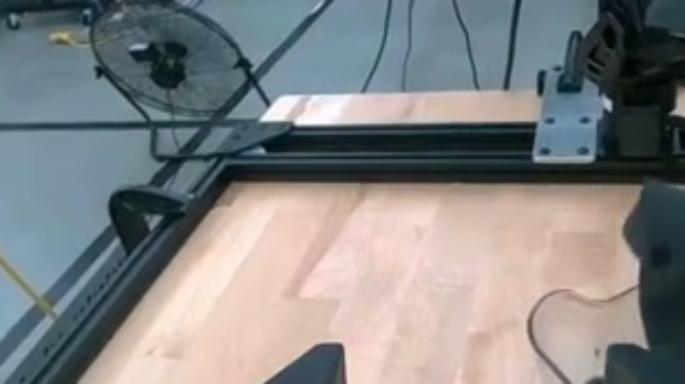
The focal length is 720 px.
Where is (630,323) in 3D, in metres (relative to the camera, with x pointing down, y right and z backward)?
(0.083, 0.183, -0.436)

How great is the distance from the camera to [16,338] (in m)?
2.010

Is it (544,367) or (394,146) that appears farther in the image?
(394,146)

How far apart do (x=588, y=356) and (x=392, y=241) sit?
0.188m

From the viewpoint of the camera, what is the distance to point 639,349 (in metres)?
0.097

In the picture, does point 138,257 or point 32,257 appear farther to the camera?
point 32,257

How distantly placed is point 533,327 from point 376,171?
23.4 centimetres

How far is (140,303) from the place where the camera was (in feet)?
1.810

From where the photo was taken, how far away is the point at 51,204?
8.760ft

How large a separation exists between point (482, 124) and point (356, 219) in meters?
0.159

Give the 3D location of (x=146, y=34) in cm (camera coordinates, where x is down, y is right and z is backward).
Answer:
(-55.4, -68.3, -263.1)

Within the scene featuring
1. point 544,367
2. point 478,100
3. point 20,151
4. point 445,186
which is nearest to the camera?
point 544,367

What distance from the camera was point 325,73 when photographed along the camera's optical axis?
124.82 inches

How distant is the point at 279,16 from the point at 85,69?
3.419 feet

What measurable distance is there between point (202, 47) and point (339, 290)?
2.251 meters

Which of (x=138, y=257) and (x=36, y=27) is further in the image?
(x=36, y=27)

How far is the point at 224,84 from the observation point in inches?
107.45

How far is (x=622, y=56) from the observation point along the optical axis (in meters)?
0.525

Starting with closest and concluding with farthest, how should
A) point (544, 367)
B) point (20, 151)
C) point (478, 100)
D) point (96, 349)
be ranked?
1. point (544, 367)
2. point (96, 349)
3. point (478, 100)
4. point (20, 151)

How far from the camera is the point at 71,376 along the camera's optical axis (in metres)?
0.486

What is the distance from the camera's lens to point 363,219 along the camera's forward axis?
1.948ft

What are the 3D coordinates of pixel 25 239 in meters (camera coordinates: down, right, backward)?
(0.164, -1.059, -2.484)

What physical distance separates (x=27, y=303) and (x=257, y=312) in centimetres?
186.3
